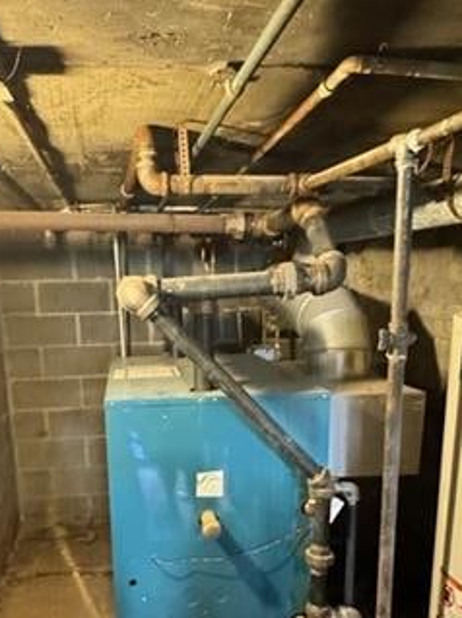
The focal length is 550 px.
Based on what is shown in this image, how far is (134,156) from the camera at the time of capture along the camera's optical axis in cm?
193

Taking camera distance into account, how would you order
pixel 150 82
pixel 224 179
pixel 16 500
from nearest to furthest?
1. pixel 150 82
2. pixel 224 179
3. pixel 16 500

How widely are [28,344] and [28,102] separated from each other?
2576 mm

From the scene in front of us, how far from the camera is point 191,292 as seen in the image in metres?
1.61

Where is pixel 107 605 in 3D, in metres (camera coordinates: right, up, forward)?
(-0.71, -1.70, 2.77)

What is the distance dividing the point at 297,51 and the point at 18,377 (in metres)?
3.16

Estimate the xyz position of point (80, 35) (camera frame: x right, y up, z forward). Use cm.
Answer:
(-30, 48, 116)

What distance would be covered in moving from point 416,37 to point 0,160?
146 centimetres

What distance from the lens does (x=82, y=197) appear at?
309 centimetres

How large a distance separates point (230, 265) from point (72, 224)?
187cm

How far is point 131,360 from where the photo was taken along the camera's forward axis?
262 centimetres

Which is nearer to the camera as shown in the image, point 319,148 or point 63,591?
point 319,148

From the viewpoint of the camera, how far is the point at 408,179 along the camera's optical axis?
136 cm

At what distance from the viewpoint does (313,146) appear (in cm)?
208

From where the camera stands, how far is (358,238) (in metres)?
2.51

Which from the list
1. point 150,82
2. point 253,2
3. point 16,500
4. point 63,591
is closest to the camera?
point 253,2

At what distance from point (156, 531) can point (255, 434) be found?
44cm

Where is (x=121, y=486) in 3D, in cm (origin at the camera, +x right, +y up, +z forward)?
(-35, -56, 159)

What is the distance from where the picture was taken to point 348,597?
1626 mm

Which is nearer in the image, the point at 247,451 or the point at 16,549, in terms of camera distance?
the point at 247,451

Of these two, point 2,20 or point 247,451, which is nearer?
point 2,20

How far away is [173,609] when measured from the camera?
162cm

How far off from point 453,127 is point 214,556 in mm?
1301
